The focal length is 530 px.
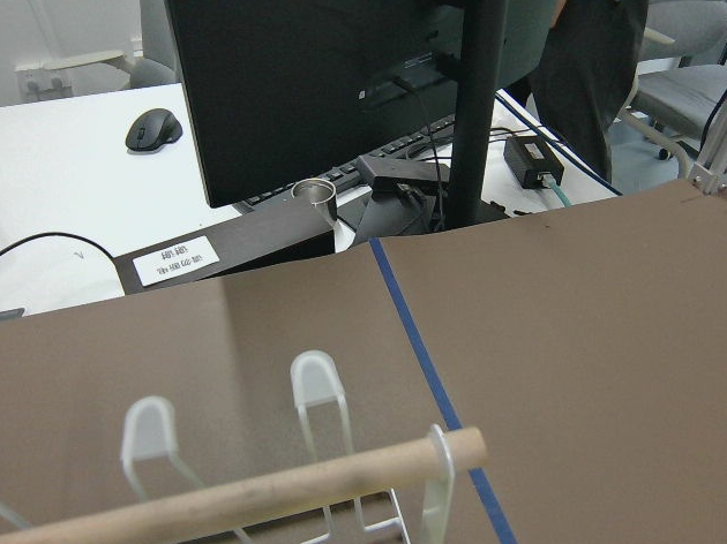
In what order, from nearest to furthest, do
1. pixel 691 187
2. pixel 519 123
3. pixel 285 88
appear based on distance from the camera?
pixel 285 88, pixel 691 187, pixel 519 123

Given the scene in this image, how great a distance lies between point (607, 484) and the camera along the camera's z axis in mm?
350

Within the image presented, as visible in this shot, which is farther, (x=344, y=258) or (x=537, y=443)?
(x=344, y=258)

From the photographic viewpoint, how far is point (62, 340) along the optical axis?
1.457ft

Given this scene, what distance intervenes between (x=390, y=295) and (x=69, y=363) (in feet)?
0.881

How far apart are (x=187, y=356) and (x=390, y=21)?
0.358 meters

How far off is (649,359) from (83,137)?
88.9 cm

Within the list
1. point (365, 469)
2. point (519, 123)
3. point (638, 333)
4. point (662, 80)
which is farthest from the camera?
point (662, 80)

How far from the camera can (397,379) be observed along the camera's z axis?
1.354 feet

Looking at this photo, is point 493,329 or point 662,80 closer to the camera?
point 493,329

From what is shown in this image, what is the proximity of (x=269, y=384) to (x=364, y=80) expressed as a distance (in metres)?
0.311

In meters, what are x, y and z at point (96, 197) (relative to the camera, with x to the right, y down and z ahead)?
(-0.384, -0.107, 0.768)

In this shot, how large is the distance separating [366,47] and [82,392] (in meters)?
0.388

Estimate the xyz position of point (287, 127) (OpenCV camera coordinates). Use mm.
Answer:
(-72, -138, 508)

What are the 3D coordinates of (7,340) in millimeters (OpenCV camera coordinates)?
(-297, 57, 445)

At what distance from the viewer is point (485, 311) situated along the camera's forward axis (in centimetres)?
46.1

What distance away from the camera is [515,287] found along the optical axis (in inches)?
18.95

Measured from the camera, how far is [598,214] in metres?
0.557

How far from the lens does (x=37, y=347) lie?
439mm

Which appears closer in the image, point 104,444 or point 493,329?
point 104,444

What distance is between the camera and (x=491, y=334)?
443 mm

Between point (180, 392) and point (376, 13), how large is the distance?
37.3 cm

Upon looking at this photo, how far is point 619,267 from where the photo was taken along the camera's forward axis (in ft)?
1.637
